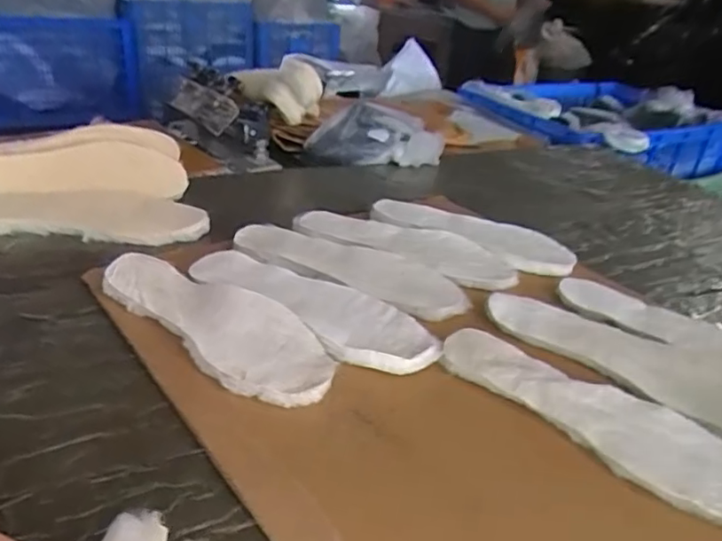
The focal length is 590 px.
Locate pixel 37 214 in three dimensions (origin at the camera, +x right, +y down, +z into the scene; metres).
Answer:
(-0.396, -0.069, 0.722)

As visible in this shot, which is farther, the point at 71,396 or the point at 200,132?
the point at 200,132

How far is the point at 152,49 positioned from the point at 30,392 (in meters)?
2.49

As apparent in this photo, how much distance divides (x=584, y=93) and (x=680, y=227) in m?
0.99

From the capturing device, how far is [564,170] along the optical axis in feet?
3.59

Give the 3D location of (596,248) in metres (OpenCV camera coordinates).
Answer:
(0.332, -0.031, 0.829)

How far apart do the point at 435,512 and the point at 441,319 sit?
0.784 ft

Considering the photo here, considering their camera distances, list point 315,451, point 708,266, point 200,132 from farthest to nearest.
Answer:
point 200,132 > point 708,266 > point 315,451

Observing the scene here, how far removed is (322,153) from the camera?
3.422 ft

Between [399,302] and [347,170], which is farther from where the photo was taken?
[347,170]

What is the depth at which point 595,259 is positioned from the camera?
799 millimetres

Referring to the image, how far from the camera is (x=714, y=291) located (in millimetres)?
741

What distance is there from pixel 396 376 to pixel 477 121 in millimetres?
1075

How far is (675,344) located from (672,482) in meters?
0.20

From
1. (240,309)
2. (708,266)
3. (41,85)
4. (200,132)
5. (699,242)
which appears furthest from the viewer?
(41,85)

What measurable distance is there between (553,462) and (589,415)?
0.06 m

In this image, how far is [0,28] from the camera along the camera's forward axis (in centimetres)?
233.5

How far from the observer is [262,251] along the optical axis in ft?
2.24

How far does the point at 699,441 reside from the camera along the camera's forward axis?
472mm

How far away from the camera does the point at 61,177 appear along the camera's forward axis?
77.5 cm

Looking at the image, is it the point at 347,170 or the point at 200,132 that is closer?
the point at 347,170

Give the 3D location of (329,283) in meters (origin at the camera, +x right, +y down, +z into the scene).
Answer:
(-0.034, 0.014, 0.639)

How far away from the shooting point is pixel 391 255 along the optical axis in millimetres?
706
